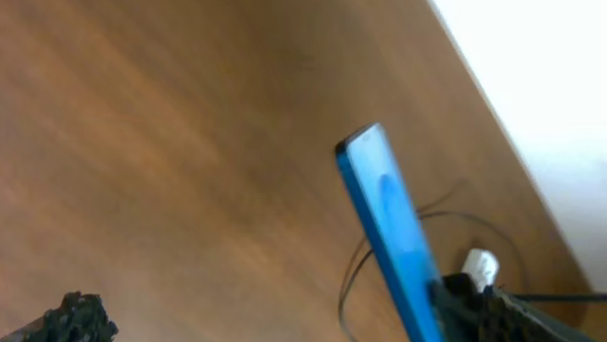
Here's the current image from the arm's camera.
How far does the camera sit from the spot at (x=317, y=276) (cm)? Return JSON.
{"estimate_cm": 52.4}

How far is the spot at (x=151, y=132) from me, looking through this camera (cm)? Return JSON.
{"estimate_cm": 40.7}

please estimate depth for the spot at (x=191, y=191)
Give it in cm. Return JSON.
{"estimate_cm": 43.1}

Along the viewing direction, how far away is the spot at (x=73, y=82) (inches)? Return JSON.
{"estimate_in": 14.5}

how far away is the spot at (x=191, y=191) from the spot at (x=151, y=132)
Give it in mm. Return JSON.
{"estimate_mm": 75}

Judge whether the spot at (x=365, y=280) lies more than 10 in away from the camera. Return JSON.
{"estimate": true}

